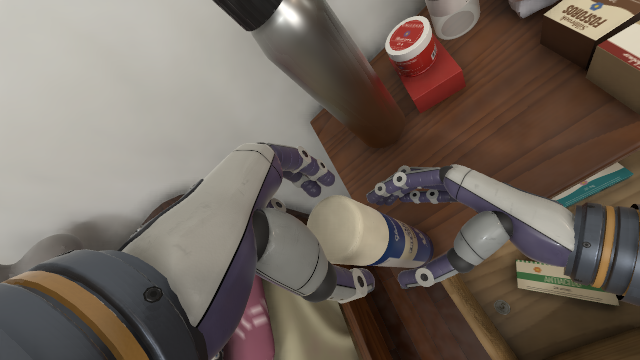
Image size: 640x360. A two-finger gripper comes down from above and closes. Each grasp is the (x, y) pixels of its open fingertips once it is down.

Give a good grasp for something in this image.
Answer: [[391, 69], [440, 37]]

